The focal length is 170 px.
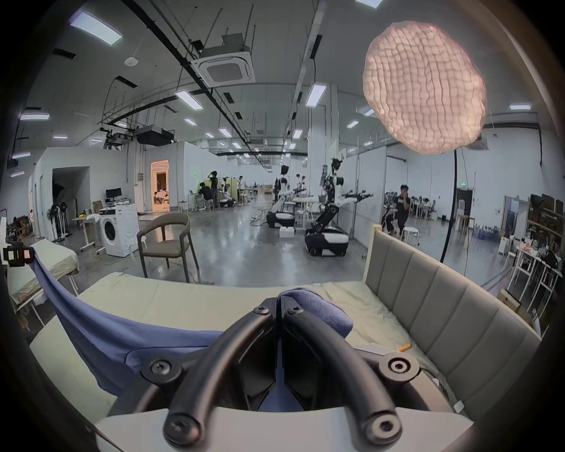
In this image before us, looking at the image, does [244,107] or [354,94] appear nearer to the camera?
[354,94]

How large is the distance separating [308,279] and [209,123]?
8.067m

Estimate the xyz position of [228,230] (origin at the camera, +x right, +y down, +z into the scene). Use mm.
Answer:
(-1328, 99, 3949)

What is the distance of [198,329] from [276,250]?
2228 millimetres

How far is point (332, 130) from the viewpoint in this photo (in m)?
5.297

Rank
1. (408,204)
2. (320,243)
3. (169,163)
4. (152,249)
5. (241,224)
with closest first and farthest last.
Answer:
(152,249)
(320,243)
(408,204)
(241,224)
(169,163)

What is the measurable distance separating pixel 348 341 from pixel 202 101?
25.562 feet

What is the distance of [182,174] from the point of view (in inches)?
237.74

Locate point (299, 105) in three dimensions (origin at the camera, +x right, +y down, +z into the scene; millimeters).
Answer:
(694, -4971, 5718)

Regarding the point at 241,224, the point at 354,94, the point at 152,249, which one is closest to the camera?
the point at 152,249

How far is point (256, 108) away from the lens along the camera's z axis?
20.592 ft

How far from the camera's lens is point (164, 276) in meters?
1.710

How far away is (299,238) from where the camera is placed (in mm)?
3407

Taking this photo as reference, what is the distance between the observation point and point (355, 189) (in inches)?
124.95

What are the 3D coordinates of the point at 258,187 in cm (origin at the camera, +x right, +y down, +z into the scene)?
(-113.1, -179.8, 748.6)

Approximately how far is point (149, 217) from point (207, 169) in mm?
3415

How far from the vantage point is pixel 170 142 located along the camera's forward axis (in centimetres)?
573.7

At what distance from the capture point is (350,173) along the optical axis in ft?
11.259

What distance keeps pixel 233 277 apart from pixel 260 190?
597.2 centimetres

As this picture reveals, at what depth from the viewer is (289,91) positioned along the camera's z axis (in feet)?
16.990

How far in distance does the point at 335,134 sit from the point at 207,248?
5590 mm

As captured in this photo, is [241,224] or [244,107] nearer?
[241,224]

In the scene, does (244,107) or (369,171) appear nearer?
(369,171)
